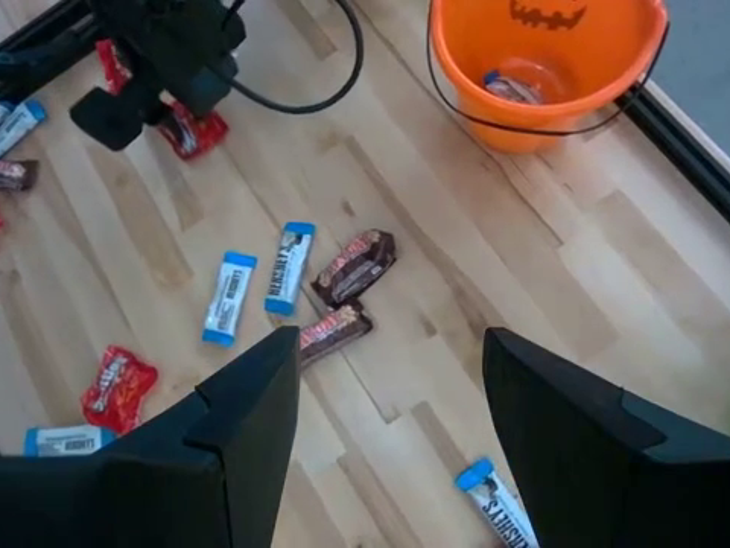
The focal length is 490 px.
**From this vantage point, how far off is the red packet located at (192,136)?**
0.537 m.

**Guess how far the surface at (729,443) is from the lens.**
0.063 m.

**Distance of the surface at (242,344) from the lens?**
0.492 m.

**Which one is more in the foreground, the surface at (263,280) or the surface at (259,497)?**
The surface at (259,497).

